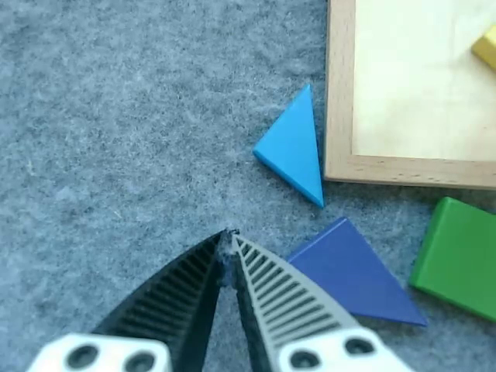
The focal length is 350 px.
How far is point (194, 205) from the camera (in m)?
0.137
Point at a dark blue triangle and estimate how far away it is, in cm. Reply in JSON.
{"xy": [352, 271], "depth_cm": 11.9}
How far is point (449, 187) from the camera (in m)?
0.130
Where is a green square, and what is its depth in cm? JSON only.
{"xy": [458, 256], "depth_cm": 11.9}
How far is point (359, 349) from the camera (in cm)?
7.4
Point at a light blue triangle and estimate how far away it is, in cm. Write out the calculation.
Position in the image: (294, 151)
Edges: (253, 152), (317, 145)
Apparent size = √((317 - 253)² + (152 - 145)²) = 64 px
Actual size ≈ 2.3 cm
Distance = focal length × actual size / apparent size = 350 × 2.3 / 64 = 12.6 cm
